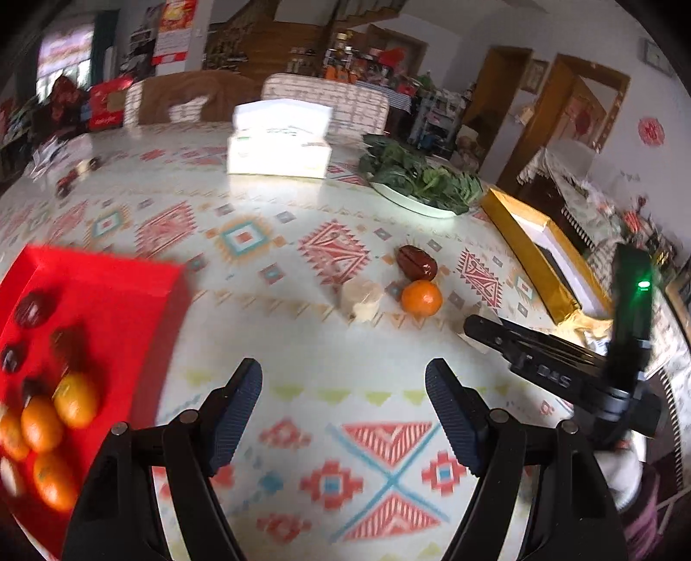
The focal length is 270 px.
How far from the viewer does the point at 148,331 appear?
15.5 cm

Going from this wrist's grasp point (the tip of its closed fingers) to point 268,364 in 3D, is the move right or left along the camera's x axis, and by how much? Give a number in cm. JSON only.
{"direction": "left", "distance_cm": 5.2}

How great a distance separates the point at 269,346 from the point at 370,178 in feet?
0.954

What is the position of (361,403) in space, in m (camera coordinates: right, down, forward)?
(0.012, 0.076, 0.169)

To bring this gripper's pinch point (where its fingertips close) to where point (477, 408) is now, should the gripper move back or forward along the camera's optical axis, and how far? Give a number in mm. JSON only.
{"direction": "back", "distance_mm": 57}

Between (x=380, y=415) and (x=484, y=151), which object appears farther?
(x=484, y=151)

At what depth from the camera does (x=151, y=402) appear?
4.60 inches

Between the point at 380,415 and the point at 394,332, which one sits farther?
the point at 394,332

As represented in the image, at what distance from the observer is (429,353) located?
0.686 feet

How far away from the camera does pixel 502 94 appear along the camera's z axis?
85.51 inches

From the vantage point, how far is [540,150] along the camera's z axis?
1246 mm

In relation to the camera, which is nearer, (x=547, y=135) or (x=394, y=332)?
(x=394, y=332)

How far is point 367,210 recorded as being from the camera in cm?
33.5

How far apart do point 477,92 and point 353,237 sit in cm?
399.5

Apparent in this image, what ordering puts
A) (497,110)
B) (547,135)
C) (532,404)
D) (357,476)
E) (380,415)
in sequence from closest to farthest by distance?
(357,476) < (380,415) < (532,404) < (547,135) < (497,110)

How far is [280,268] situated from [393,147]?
29.0cm

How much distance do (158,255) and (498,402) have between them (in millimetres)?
337

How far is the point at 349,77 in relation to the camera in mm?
1958

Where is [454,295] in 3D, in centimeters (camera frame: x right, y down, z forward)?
(11.8, 0.5, 26.6)

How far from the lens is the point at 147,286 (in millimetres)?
170

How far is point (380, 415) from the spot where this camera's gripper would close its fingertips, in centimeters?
6.6

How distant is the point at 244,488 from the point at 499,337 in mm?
192

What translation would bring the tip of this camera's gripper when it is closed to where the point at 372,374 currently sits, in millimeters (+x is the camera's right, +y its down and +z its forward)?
(21, 26, 55)

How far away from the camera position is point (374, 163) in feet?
1.267

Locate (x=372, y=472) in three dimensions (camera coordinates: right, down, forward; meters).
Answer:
(0.017, 0.114, 0.137)

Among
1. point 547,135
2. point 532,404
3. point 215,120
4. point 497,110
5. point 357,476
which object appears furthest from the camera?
point 497,110

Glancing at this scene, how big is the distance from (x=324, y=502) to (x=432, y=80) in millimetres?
5084
